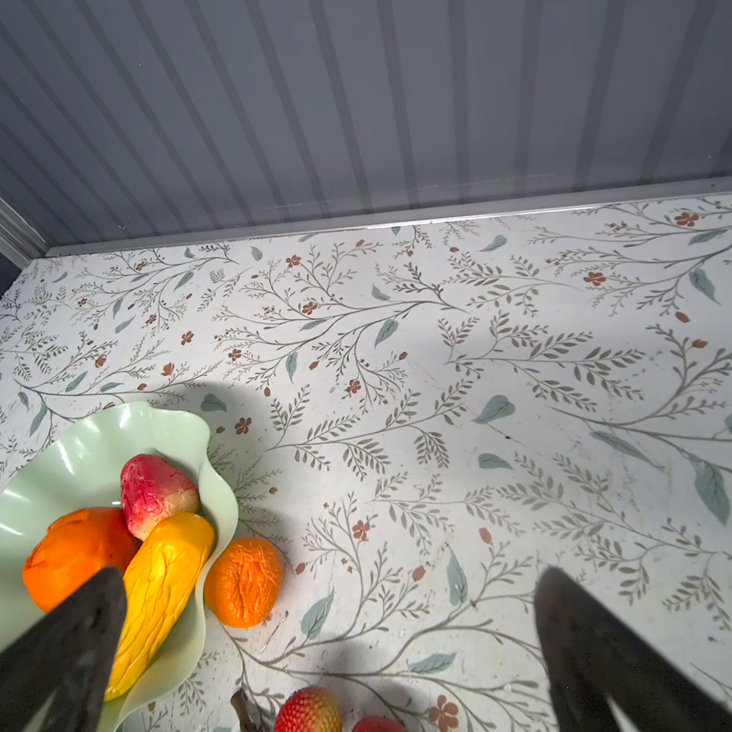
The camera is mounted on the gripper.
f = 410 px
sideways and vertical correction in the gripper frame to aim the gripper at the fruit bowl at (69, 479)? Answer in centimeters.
22 left; 16 down

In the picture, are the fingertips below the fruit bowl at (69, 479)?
yes

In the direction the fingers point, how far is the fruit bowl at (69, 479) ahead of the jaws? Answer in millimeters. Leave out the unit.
213

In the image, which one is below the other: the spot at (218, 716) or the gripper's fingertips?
the spot at (218, 716)

